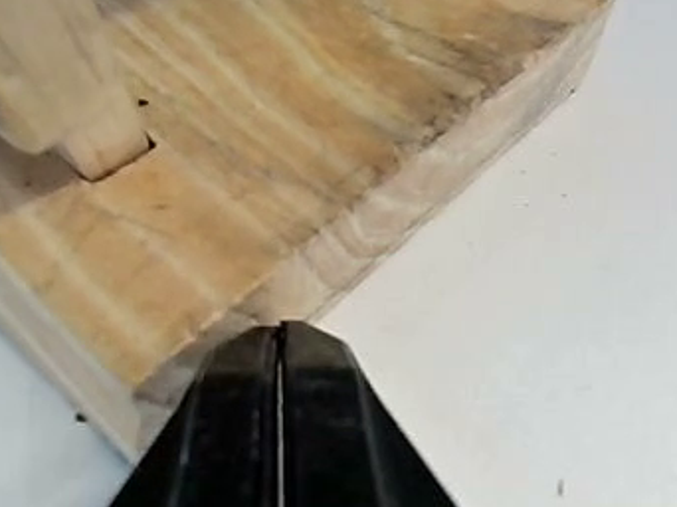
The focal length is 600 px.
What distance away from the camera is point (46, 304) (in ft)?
0.296

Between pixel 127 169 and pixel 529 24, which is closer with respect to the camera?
pixel 127 169

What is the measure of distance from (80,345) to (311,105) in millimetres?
67

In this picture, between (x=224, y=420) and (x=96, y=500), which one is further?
(x=96, y=500)

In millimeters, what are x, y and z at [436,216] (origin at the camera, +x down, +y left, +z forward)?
(-8, -22, 139)

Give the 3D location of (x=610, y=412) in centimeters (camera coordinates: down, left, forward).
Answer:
(2.9, -4.9, 11.2)

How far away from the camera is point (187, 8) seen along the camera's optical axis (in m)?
0.146

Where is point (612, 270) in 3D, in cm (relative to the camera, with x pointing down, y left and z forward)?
(0.4, -5.8, 13.3)

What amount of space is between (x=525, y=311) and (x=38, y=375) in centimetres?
9.6

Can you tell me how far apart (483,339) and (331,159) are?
46 millimetres

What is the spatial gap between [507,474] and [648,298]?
52 millimetres

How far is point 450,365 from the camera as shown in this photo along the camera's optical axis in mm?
115

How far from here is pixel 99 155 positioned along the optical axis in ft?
0.343

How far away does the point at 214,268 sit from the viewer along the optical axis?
0.096 meters

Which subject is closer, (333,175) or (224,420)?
(224,420)

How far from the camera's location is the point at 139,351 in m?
0.086

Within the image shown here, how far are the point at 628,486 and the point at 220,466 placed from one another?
7.5 cm

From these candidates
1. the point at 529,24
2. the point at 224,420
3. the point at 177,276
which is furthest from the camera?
the point at 529,24

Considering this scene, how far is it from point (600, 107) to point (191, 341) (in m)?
0.134

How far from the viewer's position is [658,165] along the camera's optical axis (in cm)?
15.5

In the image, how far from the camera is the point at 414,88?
131mm

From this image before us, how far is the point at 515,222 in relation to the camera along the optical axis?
0.459 feet

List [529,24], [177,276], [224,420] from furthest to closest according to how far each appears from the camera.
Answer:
[529,24]
[177,276]
[224,420]
